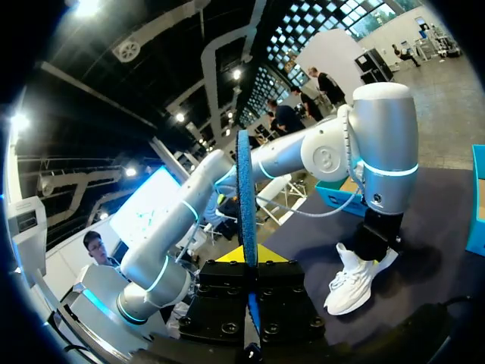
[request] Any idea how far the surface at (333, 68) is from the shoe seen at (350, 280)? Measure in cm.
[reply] about 607.4 cm
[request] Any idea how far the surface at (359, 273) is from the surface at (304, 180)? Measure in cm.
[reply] about 303.4 cm
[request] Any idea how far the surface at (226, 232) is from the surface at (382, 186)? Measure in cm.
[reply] about 354.7 cm
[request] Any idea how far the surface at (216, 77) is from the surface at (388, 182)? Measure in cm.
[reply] about 657.0 cm
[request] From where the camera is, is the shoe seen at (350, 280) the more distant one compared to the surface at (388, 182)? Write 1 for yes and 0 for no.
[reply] 1
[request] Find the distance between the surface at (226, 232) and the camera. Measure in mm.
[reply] about 3474 mm
